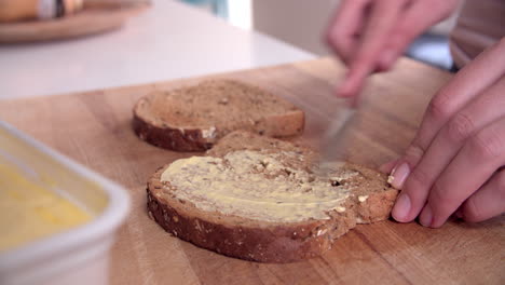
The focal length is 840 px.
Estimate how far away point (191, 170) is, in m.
0.45
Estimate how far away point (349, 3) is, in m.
0.45
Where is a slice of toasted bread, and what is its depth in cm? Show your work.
Position in the image: (263, 200)
Opposite edges: (149, 195), (393, 202)
Span in pixels = √((393 − 149)² + (202 − 195)²) = 244 px
Actual span ≈ 12.3 cm
Depth = focal length × actual span / span in pixels = 840 × 12.3 / 244 = 42.3 cm
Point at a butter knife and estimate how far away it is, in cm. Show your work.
Position in the image: (337, 135)
Opposite edges: (324, 167), (350, 99)
Span in pixels = √((350 − 324)² + (167 − 99)²) = 73 px
Actual span ≈ 4.1 cm
Depth = focal length × actual span / span in pixels = 840 × 4.1 / 73 = 47.2 cm
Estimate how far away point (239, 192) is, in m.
0.43
